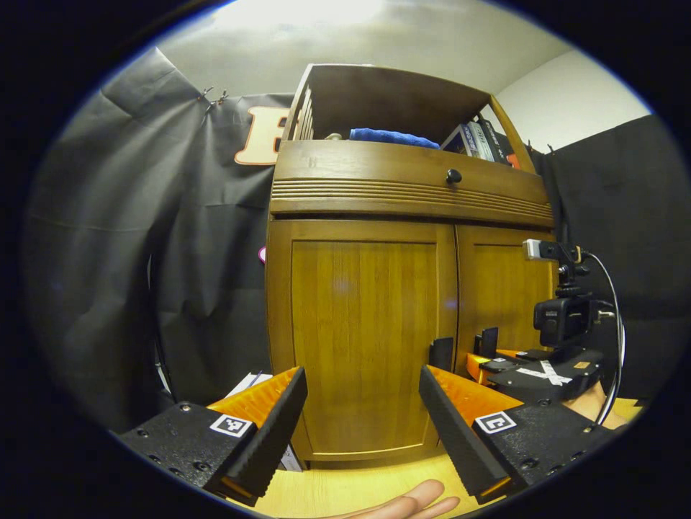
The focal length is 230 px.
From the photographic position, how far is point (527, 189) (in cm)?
34.2

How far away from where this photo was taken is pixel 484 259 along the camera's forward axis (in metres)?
0.306

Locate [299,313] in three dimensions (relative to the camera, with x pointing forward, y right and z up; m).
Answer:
(0.277, -0.058, -0.077)

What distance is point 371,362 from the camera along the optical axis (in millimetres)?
280

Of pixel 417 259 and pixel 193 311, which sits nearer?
pixel 417 259

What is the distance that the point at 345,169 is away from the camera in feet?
1.019

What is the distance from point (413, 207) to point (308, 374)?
297mm

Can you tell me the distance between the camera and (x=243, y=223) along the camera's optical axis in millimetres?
630

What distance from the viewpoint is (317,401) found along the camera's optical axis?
266 millimetres

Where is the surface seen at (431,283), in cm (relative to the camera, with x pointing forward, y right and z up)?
(30.0, 11.8, -3.8)

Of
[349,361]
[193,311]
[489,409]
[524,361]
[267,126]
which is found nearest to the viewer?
[489,409]

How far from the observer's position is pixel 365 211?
29.8cm

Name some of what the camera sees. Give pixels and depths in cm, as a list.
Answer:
- blue cloth [392,137]: 35.0 cm

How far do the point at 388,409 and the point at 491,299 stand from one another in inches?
9.81

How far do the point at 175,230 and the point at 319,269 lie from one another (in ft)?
1.574

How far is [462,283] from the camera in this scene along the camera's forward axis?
29.9 cm

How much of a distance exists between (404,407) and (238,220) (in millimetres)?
656

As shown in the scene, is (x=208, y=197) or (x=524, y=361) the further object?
(x=208, y=197)
